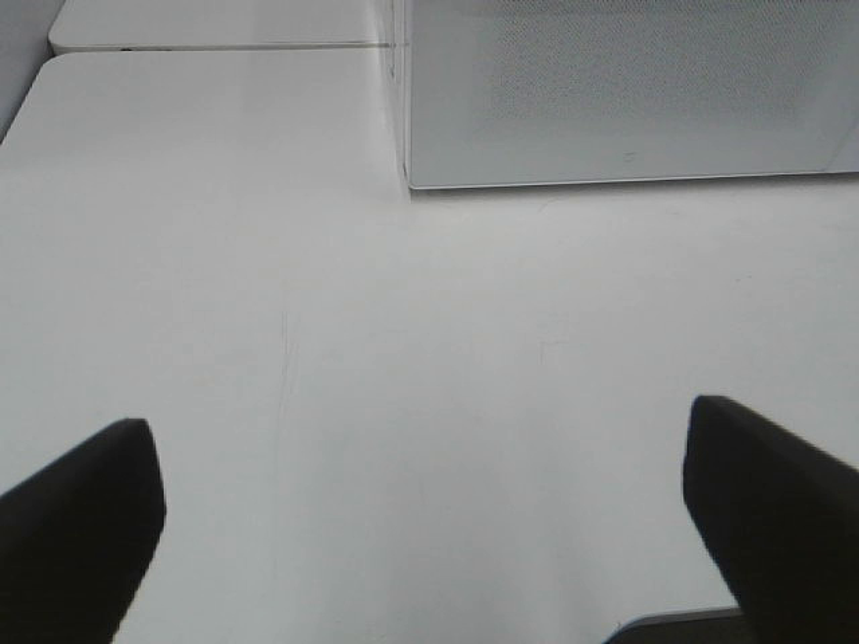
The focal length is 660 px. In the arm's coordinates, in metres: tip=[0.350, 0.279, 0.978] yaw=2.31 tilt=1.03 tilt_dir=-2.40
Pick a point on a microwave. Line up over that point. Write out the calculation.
Microwave: at (631, 79)
Spot straight below the gripper: below the picture
Error right in the picture ≈ 0.152 m
Error up in the picture ≈ 0.367 m
Picture right, in the arm's axes = (cos(yaw), sin(yaw)) = (cos(2.31), sin(2.31)) = (-0.674, 0.739)
Picture up, in the arm's axes = (-sin(yaw), cos(yaw)) = (-0.739, -0.674)
Move = error right * picture right + error up * picture up = 0.152 * (-0.674, 0.739) + 0.367 * (-0.739, -0.674) = (-0.374, -0.135) m
New position = tip + move = (0.350, 0.279) + (-0.374, -0.135) = (-0.024, 0.144) m
Length of the move = sqrt((-0.374)^2 + (-0.135)^2) = 0.398 m
Lined up already (within 0.02 m)? 0.398 >= 0.02, so no
